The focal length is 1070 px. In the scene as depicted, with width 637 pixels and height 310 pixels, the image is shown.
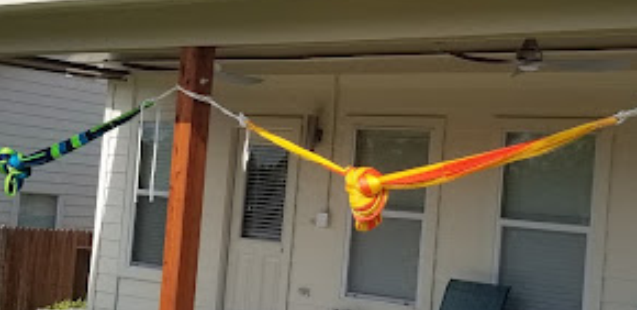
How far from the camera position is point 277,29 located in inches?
229

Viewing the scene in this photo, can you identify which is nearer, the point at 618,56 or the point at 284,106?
the point at 618,56

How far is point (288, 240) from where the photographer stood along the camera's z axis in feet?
29.1

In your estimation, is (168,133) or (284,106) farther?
(168,133)

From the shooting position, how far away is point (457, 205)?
7789mm

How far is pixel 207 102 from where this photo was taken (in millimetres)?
6041

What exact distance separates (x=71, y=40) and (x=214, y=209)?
2782 millimetres

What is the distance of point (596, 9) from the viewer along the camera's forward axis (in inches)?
175

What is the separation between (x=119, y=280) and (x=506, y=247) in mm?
4316

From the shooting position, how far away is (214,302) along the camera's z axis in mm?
9394

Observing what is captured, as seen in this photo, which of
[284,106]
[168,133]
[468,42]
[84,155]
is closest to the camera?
[468,42]

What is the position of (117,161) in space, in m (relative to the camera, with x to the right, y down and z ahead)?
(-1.93, 0.07, 10.73)

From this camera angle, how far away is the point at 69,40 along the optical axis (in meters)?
7.05

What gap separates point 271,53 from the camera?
7.77 m

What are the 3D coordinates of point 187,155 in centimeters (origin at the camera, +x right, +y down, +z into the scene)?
(-71, 0, 601)

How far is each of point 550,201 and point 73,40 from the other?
3.32 m

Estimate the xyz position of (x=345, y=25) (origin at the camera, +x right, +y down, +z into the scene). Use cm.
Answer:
(14, -66, 549)

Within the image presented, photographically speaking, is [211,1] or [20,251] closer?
[211,1]

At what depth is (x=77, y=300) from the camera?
12.4 m

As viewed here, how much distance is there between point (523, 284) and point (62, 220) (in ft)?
29.4

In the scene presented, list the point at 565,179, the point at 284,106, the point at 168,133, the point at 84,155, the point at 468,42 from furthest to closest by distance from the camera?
1. the point at 84,155
2. the point at 168,133
3. the point at 284,106
4. the point at 565,179
5. the point at 468,42

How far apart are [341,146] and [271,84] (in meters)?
0.92

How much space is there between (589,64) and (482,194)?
1.95 m
